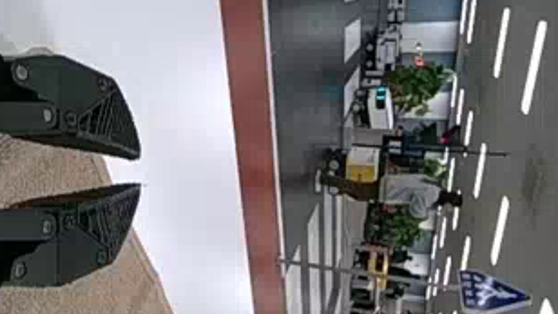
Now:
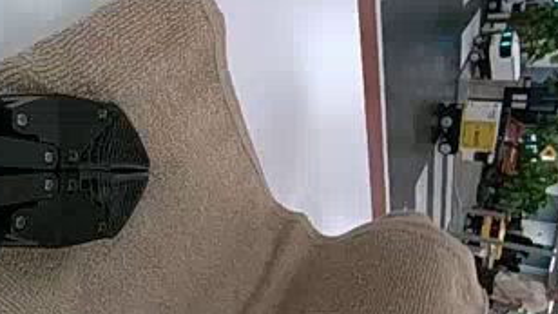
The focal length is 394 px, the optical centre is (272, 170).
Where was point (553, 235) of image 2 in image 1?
[427, 264]
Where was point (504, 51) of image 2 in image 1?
[379, 104]
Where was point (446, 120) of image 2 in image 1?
[333, 164]
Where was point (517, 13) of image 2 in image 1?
[388, 72]
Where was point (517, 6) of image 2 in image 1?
[388, 66]
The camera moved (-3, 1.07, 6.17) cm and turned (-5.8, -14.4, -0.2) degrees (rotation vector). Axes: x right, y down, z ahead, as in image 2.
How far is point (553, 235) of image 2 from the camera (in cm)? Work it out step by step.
Same point in image 1: (427, 264)
Lens distortion: small
With the camera's turn undone = (427, 264) rotated by (5.8, 14.4, 0.2) degrees = (552, 234)
Shift in x = 552 - 553 = -1 px, too small to triangulate
Estimated depth: about 675.3 cm
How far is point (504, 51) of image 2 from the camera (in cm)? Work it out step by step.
Same point in image 1: (379, 104)
Lens distortion: small
With the camera's turn undone = (379, 104) rotated by (5.8, 14.4, 0.2) degrees = (500, 53)
Shift in x = 500 - 504 = -4 px, too small to triangulate
Estimated depth: about 650.0 cm
